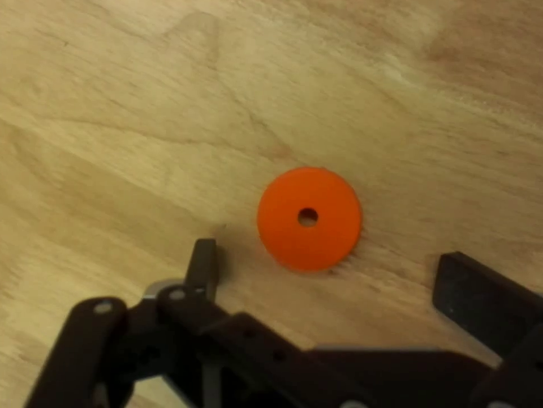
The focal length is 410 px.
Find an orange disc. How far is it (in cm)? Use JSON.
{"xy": [310, 210], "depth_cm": 15.0}
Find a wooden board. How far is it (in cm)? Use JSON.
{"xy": [99, 120], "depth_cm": 16.3}
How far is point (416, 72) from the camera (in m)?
0.148
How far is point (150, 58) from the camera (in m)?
0.160
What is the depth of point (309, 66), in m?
0.152
